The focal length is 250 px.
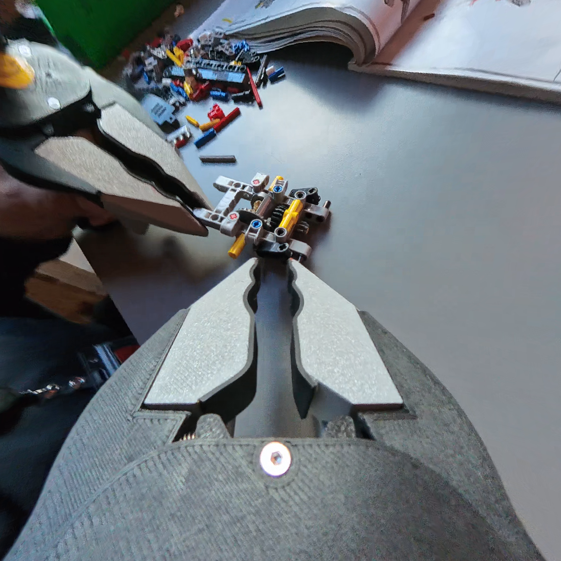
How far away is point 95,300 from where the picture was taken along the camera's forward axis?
0.956m

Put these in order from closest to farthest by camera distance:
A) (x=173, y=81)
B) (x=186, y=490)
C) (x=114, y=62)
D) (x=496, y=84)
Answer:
(x=186, y=490) → (x=496, y=84) → (x=173, y=81) → (x=114, y=62)

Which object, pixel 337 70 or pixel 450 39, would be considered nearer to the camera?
pixel 450 39

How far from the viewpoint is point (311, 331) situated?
8.6cm

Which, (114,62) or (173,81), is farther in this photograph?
(114,62)

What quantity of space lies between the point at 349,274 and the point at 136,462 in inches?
5.39

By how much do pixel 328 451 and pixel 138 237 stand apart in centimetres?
24.2

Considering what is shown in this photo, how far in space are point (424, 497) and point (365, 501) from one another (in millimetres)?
11

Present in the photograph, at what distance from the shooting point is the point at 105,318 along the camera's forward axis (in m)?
0.336

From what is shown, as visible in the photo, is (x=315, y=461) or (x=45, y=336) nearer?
(x=315, y=461)

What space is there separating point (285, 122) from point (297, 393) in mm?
229

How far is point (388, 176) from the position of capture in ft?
0.571

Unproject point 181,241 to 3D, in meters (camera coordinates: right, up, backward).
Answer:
(-0.085, 0.033, -0.213)

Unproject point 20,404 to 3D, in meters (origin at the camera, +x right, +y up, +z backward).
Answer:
(-0.187, -0.090, -0.175)

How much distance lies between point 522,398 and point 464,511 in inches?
4.07

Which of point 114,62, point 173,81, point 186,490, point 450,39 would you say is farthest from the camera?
point 114,62

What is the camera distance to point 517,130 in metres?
0.158

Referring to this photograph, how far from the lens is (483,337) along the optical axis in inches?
4.94

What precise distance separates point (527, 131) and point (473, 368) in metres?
0.146

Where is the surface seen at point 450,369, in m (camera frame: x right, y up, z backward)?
(0.083, -0.044, -0.125)

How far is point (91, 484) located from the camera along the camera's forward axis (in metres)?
0.047

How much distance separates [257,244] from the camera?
156 mm

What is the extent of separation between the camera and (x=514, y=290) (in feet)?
0.423
